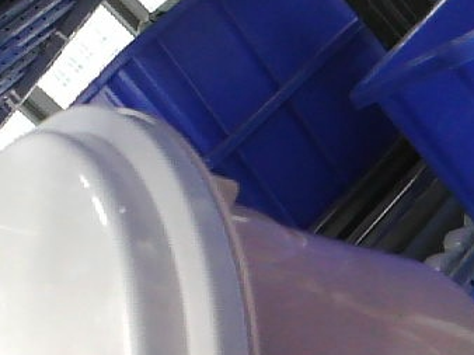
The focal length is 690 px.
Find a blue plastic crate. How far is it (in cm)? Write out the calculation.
Pixel: (257, 59)
Endpoints: (172, 9), (344, 189)
Size in pixels = √((344 − 172)² + (189 − 9)²) = 249 px
Real size ≈ 29.9 cm
Depth = focal length × real size / size in pixels = 690 × 29.9 / 249 = 82.9 cm
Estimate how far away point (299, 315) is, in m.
0.13
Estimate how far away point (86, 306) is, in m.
0.12
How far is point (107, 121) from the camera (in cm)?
13.0
